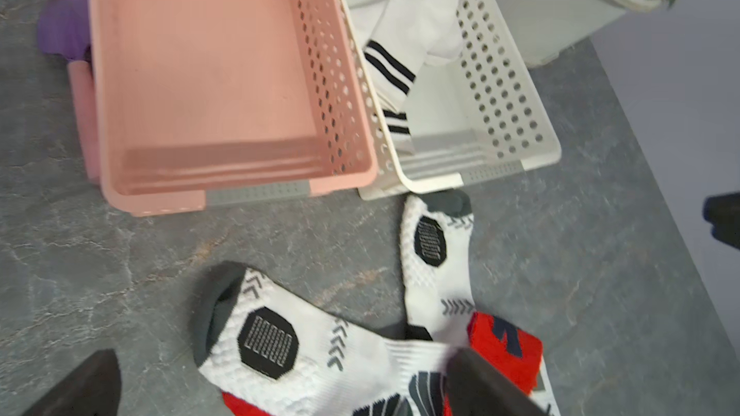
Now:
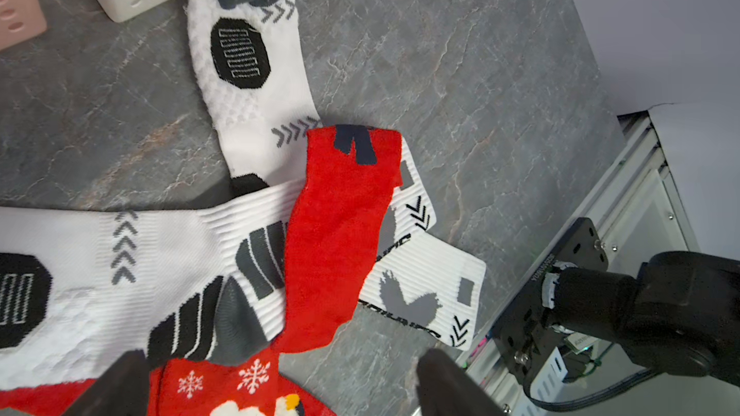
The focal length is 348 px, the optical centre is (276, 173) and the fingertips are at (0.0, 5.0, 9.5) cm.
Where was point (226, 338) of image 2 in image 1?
out of view
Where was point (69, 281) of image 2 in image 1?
[306, 351]
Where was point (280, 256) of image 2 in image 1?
[437, 401]
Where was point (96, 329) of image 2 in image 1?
[314, 393]
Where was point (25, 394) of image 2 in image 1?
out of view
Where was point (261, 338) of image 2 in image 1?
out of view
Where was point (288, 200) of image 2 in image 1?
[447, 358]
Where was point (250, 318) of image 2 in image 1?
out of view
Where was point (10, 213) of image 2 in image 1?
[283, 292]
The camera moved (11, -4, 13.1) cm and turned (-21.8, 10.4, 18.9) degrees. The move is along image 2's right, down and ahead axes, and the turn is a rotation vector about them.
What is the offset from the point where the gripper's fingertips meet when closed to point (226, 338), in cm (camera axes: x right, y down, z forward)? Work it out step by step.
Match in image 1: out of view, so can't triangulate
Depth by eye ≈ 20.9 cm
Right of the camera ≈ -3.0 cm
Down from the camera ≈ 9.3 cm
Offset = (right, down, depth) − fingertips = (-3.0, 9.3, 20.9) − (0.0, 5.0, 9.5) = (-3.0, 4.3, 11.4) cm
Between the fingers? no
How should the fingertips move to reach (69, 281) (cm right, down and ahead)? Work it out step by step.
Match in image 1: (306, 351)
Lens distortion: small
Without the rotation = (306, 351) rotated by (21.8, -10.4, -18.9) degrees = (273, 199)
Disparity in x = 273 − 69 = 204 px
Pixels from centre = 273 − 276 = -3 px
Depth = (focal length × move right − pixels from centre × move ahead) / disparity = (348 × 11 − (-3) × 13.1) / 204 = (3828 − (-39.3)) / 204 = 3867.3 / 204 = 19.0 cm
Right of the camera ≈ -11.3 cm
Down from the camera ≈ 5.5 cm
Offset = (right, down, depth) − fingertips = (-11.3, 5.5, 19.0) − (0.0, 5.0, 9.5) = (-11.3, 0.5, 9.5) cm
Between the fingers? no
